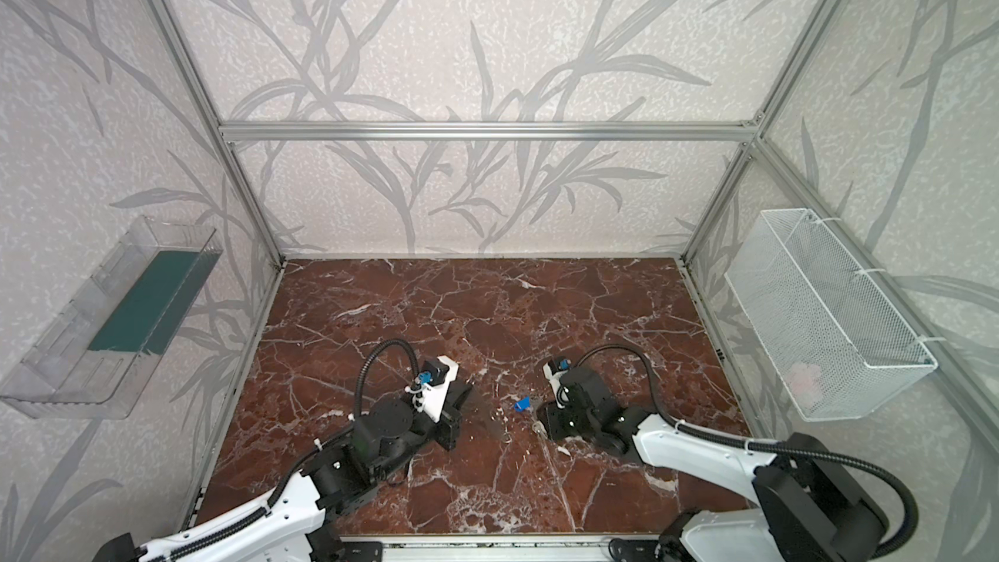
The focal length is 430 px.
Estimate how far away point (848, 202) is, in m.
0.772
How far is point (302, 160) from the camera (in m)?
1.040
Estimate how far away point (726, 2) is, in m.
0.799
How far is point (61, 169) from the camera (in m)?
0.613
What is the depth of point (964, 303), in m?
0.596
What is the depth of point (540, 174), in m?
1.085
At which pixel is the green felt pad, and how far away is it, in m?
(161, 297), 0.658 m
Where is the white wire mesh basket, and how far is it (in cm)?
(848, 360), 62.0 cm
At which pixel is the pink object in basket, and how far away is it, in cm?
(803, 376), 75.6 cm
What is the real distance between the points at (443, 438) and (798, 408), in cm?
60.9
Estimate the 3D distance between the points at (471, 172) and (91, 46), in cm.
72.2
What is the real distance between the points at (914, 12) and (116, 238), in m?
1.301
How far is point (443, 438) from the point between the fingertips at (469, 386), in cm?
10.7
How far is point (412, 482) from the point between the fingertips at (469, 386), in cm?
26.4
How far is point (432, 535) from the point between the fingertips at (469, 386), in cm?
30.0
